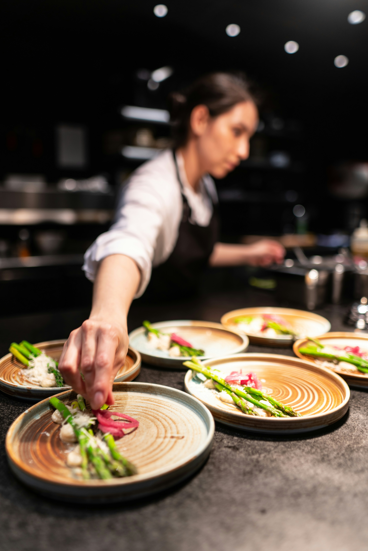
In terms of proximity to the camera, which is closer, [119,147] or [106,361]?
[106,361]

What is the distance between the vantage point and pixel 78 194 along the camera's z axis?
3.67 m

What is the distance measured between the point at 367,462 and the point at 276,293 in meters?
1.14

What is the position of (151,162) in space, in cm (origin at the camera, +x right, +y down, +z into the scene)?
(-16, -56, 185)

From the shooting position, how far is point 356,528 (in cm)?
49

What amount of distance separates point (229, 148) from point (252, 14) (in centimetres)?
100

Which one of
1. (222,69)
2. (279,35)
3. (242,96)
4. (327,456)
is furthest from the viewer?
(222,69)

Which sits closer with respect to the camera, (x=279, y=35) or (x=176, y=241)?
(x=176, y=241)

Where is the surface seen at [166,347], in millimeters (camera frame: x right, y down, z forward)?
(-50, 209, 1086)

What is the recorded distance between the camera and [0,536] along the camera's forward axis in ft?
1.54

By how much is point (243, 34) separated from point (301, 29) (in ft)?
1.54

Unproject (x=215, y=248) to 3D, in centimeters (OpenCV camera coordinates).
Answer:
(19, -16, 227)

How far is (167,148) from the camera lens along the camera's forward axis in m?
2.05

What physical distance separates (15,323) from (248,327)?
0.85 meters

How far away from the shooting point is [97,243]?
3.59ft

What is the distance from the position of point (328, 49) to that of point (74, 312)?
2.37m

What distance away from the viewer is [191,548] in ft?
1.50

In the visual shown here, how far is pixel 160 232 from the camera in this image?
179cm

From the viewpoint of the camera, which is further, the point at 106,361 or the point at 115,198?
the point at 115,198

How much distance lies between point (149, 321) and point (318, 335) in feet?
1.97

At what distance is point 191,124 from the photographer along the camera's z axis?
1854mm

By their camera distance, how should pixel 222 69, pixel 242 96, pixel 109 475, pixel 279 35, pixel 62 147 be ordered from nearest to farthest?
1. pixel 109 475
2. pixel 242 96
3. pixel 279 35
4. pixel 222 69
5. pixel 62 147

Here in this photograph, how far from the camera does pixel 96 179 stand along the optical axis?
3941mm
